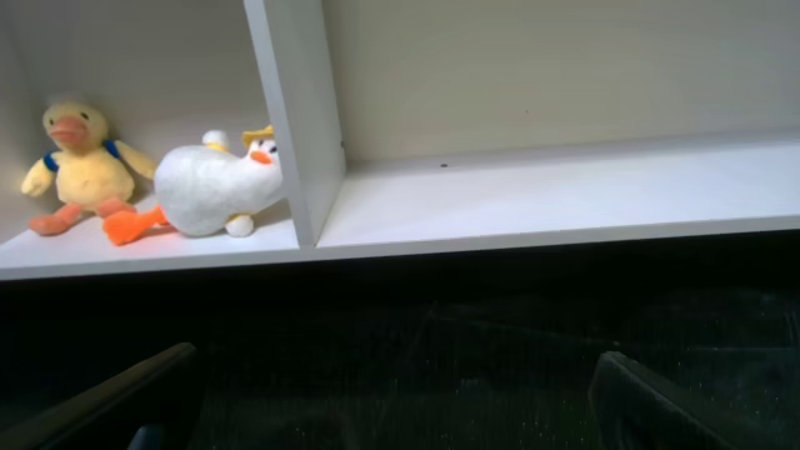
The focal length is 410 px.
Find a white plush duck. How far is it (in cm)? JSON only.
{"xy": [218, 186], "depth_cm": 32.9}
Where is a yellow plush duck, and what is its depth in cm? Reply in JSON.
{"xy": [84, 166], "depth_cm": 40.1}
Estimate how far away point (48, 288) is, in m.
0.475
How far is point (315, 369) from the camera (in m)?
0.329
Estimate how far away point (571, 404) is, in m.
0.278
